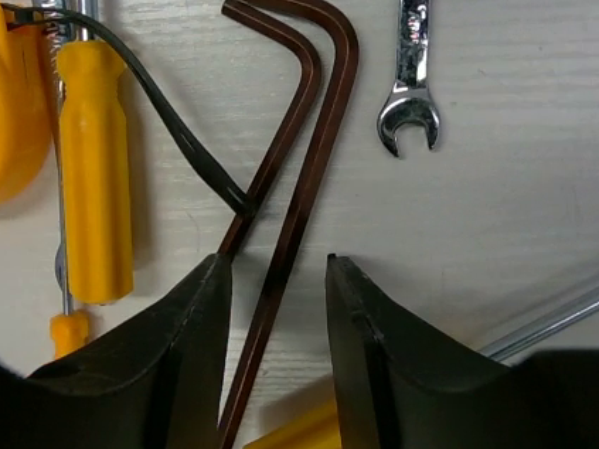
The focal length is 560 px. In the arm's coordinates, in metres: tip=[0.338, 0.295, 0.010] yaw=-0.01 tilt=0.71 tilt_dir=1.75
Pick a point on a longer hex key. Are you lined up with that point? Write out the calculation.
Longer hex key: pixel (315, 157)
Spot straight below the gripper: (278, 265)
Gap right in the picture ≈ 0.010 m
Gap up in the picture ≈ 0.029 m
Picture right, in the arm's axes = (cos(yaw), sin(yaw)) = (cos(-0.01), sin(-0.01)) = (1.000, -0.010)
Picture up, in the arm's axes = (-sin(yaw), cos(yaw)) = (0.010, 1.000)
Move = gap right × picture right + gap up × picture up = 0.010 × (1.000, -0.010) + 0.029 × (0.010, 1.000) = (0.010, 0.029) m
New position = tip + move = (0.338, 0.295) + (0.010, 0.029) = (0.348, 0.324) m
Length of the move = √(0.010² + 0.029²) = 0.031 m
Lined up (within 0.02 m)? 0.031 ≥ 0.02, so no
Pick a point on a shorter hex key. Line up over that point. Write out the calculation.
Shorter hex key: pixel (275, 157)
Spot straight below the gripper: (278, 265)
Gap right in the picture ≈ -0.001 m
Gap up in the picture ≈ 0.029 m
Picture right, in the arm's axes = (cos(yaw), sin(yaw)) = (cos(-0.01), sin(-0.01)) = (1.000, -0.010)
Picture up, in the arm's axes = (-sin(yaw), cos(yaw)) = (0.010, 1.000)
Move = gap right × picture right + gap up × picture up = -0.001 × (1.000, -0.010) + 0.029 × (0.010, 1.000) = (-0.001, 0.029) m
New position = tip + move = (0.338, 0.295) + (-0.001, 0.029) = (0.337, 0.324) m
Length of the move = √((-0.001)² + 0.029²) = 0.029 m
Lined up to begin with (within 0.02 m)? 0.029 ≥ 0.02, so no
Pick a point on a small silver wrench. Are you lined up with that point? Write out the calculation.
Small silver wrench: pixel (412, 9)
Spot straight below the gripper: (278, 265)
Gap right in the picture ≈ 0.033 m
Gap up in the picture ≈ 0.065 m
Picture right, in the arm's axes = (cos(yaw), sin(yaw)) = (cos(-0.01), sin(-0.01)) = (1.000, -0.010)
Picture up, in the arm's axes = (-sin(yaw), cos(yaw)) = (0.010, 1.000)
Move = gap right × picture right + gap up × picture up = 0.033 × (1.000, -0.010) + 0.065 × (0.010, 1.000) = (0.034, 0.065) m
New position = tip + move = (0.338, 0.295) + (0.034, 0.065) = (0.372, 0.360) m
Length of the move = √(0.034² + 0.065²) = 0.073 m
Lined up (within 0.02 m)? 0.073 ≥ 0.02, so no
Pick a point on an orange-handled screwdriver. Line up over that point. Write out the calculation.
Orange-handled screwdriver: pixel (95, 179)
Spot straight below the gripper: (278, 265)
Gap right in the picture ≈ -0.045 m
Gap up in the picture ≈ 0.025 m
Picture right, in the arm's axes = (cos(yaw), sin(yaw)) = (cos(-0.01), sin(-0.01)) = (1.000, -0.010)
Picture up, in the arm's axes = (-sin(yaw), cos(yaw)) = (0.010, 1.000)
Move = gap right × picture right + gap up × picture up = -0.045 × (1.000, -0.010) + 0.025 × (0.010, 1.000) = (-0.045, 0.025) m
New position = tip + move = (0.338, 0.295) + (-0.045, 0.025) = (0.293, 0.320) m
Length of the move = √((-0.045)² + 0.025²) = 0.051 m
Lined up to begin with (within 0.02 m)? 0.051 ≥ 0.02, so no
